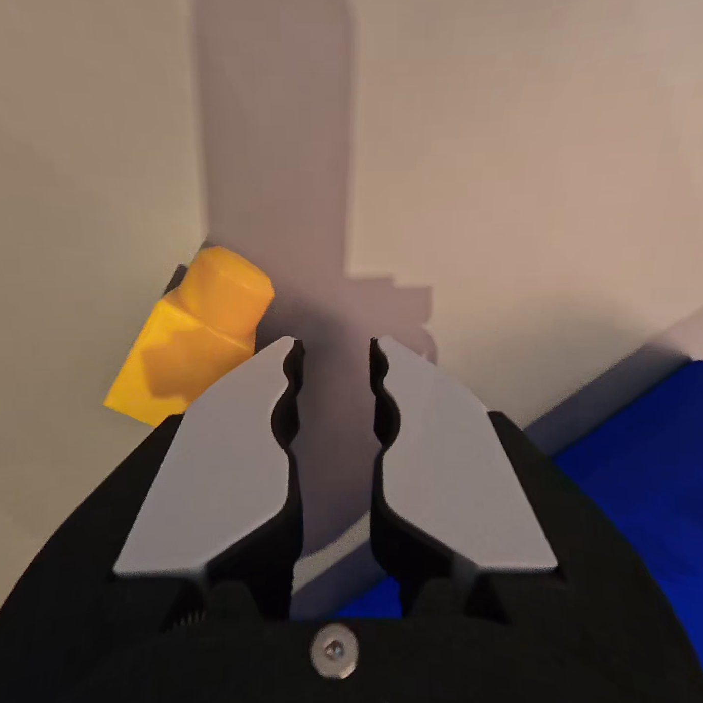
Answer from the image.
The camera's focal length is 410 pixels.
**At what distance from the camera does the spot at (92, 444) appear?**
~0.156 m.

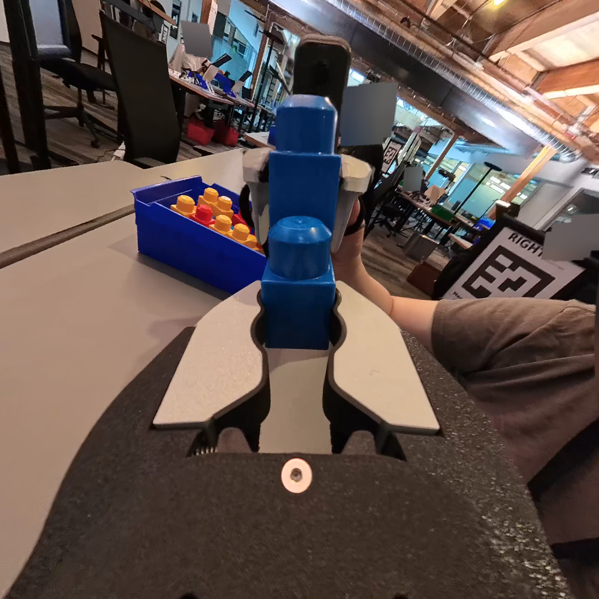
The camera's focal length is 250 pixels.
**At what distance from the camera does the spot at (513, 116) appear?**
~4.582 m.

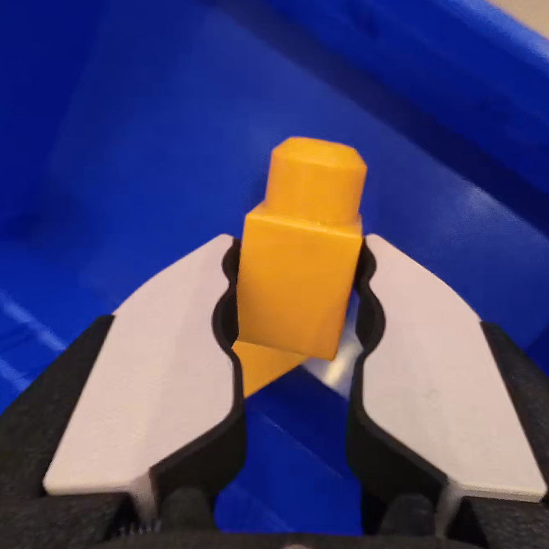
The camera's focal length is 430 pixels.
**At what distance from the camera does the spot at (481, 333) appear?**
~0.088 m.

